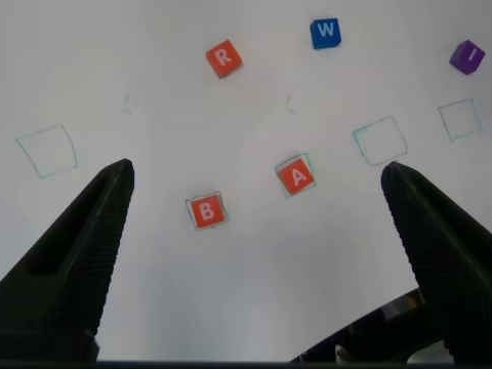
How far should the jaws open to grab the block at (466,57)? Use a full sentence.
The width across the block at (466,57) works out to 3.4 centimetres.
